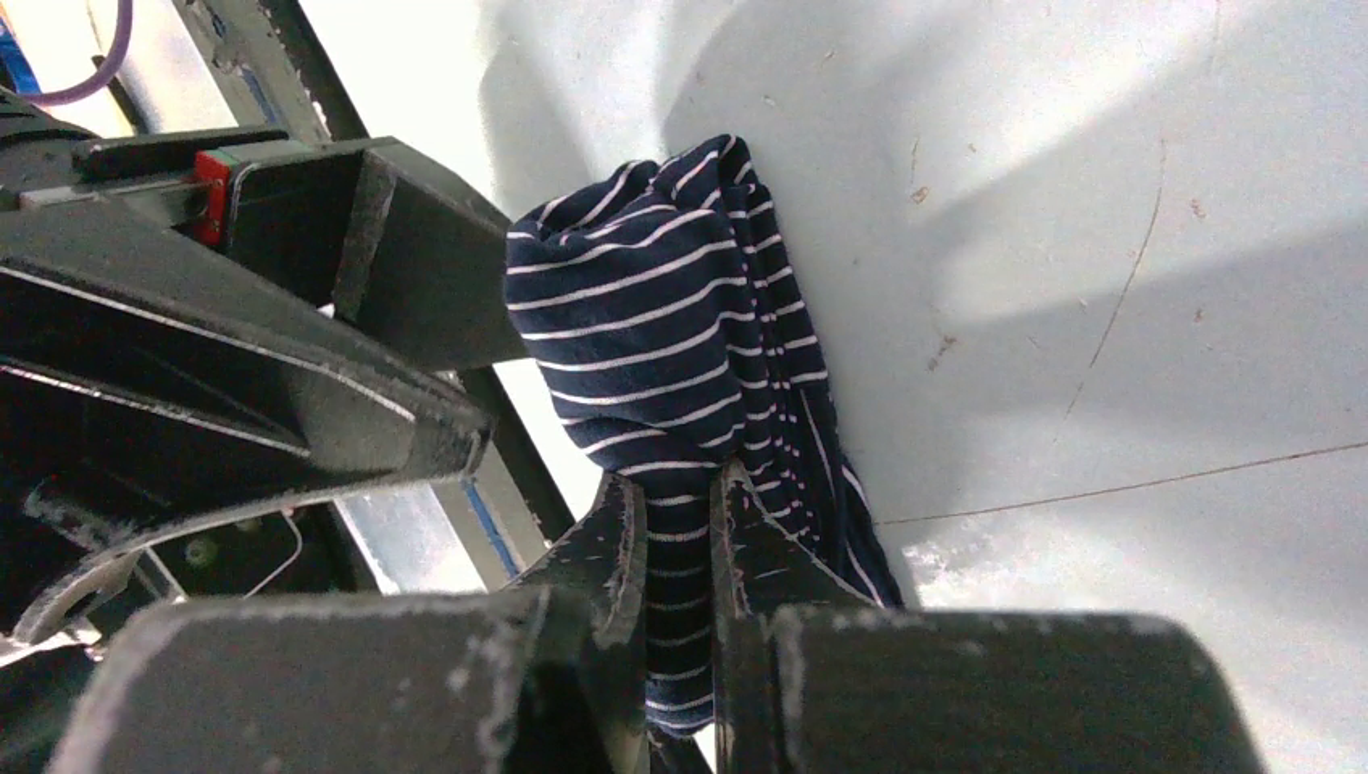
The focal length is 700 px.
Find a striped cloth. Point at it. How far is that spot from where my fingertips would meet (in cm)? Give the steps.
Where the fingertips would meet: at (687, 470), depth ≈ 14.9 cm
Striped cloth: at (657, 310), depth ≈ 11.9 cm
Ahead = object depth - fingertip depth = 11.9 - 14.9 = -3.0 cm
Right of the fingertips ≈ -0.5 cm
Down from the fingertips ≈ -3.1 cm
Straight-line distance = √(ahead² + right² + down²) = √((-3.0)² + (-0.5)² + (-3.1)²) = 4.3 cm
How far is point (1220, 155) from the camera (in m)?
0.078
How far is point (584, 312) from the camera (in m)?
0.124
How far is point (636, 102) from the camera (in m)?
0.146
